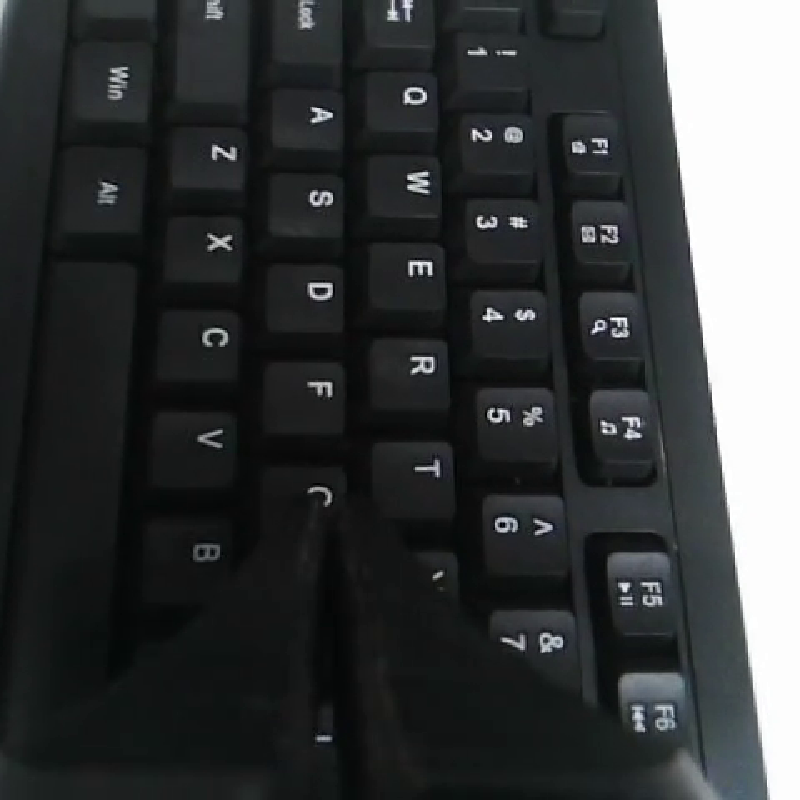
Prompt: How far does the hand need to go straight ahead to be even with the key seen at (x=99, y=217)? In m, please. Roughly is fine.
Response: 0.05

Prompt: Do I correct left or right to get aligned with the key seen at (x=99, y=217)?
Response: left

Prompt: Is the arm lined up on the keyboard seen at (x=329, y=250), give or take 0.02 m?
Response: Nope.

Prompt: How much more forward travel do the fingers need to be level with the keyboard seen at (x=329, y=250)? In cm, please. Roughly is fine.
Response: 5

